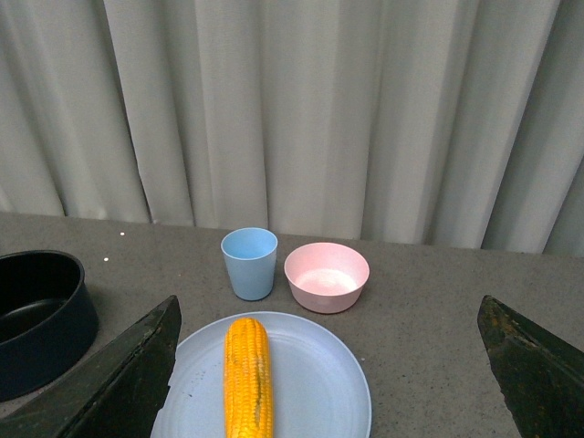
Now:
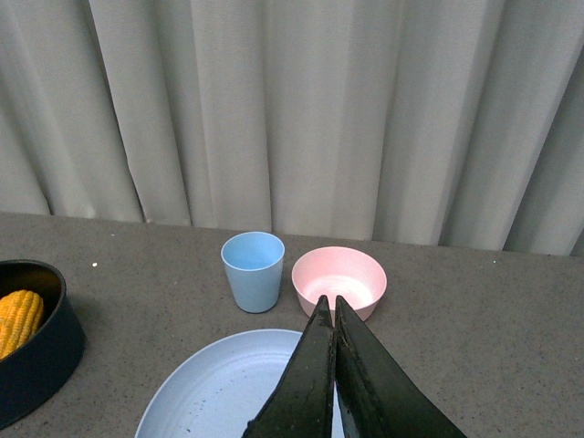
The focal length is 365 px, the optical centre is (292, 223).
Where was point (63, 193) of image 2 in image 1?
[77, 196]
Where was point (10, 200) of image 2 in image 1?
[28, 202]
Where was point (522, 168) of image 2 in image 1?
[493, 172]
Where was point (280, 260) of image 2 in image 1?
[273, 252]
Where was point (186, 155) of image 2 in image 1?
[190, 161]
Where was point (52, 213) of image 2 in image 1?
[66, 215]
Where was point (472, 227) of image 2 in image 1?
[452, 227]
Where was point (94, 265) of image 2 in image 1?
[105, 259]
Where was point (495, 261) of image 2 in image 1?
[472, 258]
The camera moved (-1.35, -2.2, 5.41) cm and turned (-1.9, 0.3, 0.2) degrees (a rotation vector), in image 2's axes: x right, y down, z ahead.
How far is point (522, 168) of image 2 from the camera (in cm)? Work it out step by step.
Same point in image 1: (493, 172)
Lens distortion: small
With the camera's turn undone = (493, 172) rotated by (1.9, -0.3, -0.2) degrees = (491, 159)
Disparity in x = 491 - 522 = -31 px
Pixels from centre = 491 - 292 = 199 px
Depth = (focal length × move right - pixels from centre × move ahead) / disparity = (365 × (-1.35) - 199 × 5.41) / (-31) = (-492.75 - 1076.59) / (-31) = -1569.34 / (-31) = 50.6 cm
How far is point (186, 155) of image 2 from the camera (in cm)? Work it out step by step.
Same point in image 1: (190, 161)
Lens distortion: small
With the camera's turn undone = (190, 161) rotated by (1.9, -0.3, -0.2) degrees = (187, 149)
Disparity in y = 149 - 155 = -6 px, too small to triangulate
Estimated depth ≈ 58.0 cm
